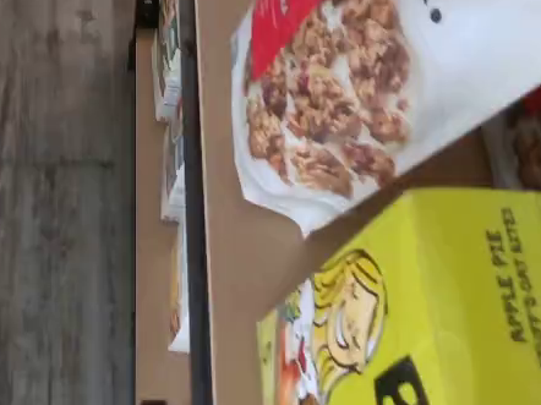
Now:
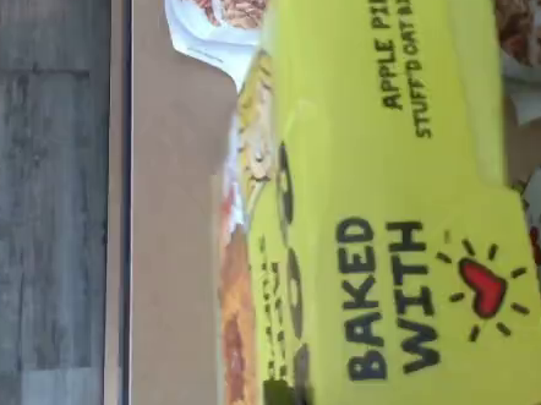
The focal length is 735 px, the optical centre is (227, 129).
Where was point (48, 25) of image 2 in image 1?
[74, 117]
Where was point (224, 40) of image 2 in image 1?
[295, 197]
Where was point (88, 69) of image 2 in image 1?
[113, 159]
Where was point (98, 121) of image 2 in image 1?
[123, 211]
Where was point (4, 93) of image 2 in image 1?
[32, 185]
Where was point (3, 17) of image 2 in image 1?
[30, 111]
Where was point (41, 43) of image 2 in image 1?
[67, 135]
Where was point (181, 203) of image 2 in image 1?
[259, 350]
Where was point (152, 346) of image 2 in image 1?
out of view
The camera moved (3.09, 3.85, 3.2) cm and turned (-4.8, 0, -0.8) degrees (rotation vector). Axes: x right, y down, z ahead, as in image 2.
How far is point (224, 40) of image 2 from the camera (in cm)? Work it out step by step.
Same point in image 1: (295, 197)
Lens distortion: small
Without the rotation = (295, 197) rotated by (4.8, 0, 0.8) degrees = (294, 136)
Disparity in y = 136 - 40 = 96 px
Pixels from centre = 136 - 129 = 7 px
Depth = (focal length * move down - pixels from centre * move ahead) / disparity = (735 * 3.85 - 7 * 3.2) / 96 = (2829.75 - 22.4) / 96 = 2807.35 / 96 = 29.2 cm
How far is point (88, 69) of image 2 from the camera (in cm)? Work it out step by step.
Same point in image 1: (113, 159)
Lens distortion: small
Without the rotation = (113, 159) rotated by (4.8, 0, 0.8) degrees = (113, 96)
Disparity in y = 96 - 69 = 27 px
Pixels from centre = 96 - 129 = -33 px
Depth = (focal length * move down - pixels from centre * move ahead) / disparity = (735 * 3.85 - (-33) * 3.2) / 27 = (2829.75 - (-105.6)) / 27 = 2935.35 / 27 = 108.7 cm
